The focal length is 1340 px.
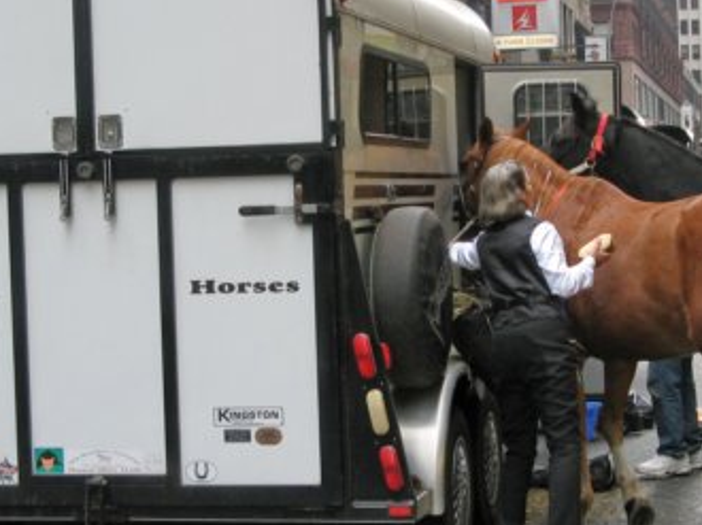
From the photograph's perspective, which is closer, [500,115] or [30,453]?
[30,453]

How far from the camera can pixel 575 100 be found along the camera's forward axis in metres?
7.88

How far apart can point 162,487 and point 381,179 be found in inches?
69.9

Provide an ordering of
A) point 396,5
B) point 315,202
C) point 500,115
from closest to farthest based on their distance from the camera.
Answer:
1. point 315,202
2. point 396,5
3. point 500,115

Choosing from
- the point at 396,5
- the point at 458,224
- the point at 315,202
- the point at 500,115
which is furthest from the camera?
the point at 500,115

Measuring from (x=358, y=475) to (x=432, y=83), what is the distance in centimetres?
272

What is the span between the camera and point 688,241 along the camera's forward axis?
247 inches

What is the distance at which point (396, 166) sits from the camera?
6.83 metres

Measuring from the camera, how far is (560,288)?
19.8 feet

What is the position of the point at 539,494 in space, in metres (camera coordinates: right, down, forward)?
(1.14, 1.41, 8.18)

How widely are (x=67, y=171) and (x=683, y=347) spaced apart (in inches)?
120

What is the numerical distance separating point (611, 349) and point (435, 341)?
104cm

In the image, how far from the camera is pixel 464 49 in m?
8.46

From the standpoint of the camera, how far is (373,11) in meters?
6.37

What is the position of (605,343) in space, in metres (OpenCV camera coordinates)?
(1.26, 0.40, 6.62)

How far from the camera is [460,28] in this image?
27.8ft

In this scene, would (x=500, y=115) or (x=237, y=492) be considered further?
(x=500, y=115)

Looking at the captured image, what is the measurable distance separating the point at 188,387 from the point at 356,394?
753mm

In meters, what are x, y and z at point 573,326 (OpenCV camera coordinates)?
(1.10, 0.32, 6.64)

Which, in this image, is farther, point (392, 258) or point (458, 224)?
point (458, 224)

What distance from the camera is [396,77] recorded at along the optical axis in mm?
6895

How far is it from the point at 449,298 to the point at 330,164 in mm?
1109

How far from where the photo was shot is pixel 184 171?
5.92 meters
